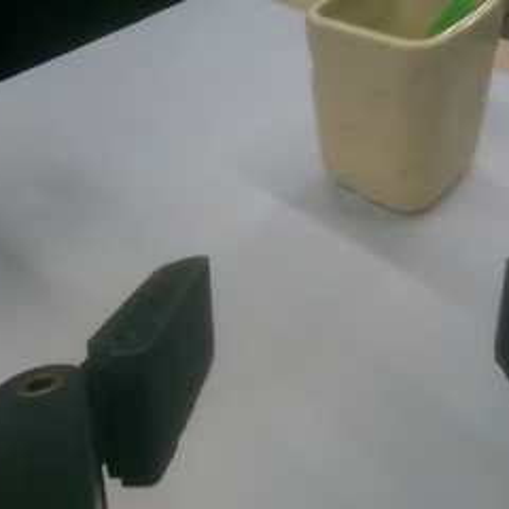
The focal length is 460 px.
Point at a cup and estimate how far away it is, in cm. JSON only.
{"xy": [406, 100], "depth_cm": 22.5}
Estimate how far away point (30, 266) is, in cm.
29.5
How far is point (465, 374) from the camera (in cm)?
21.9
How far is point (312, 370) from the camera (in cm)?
22.9
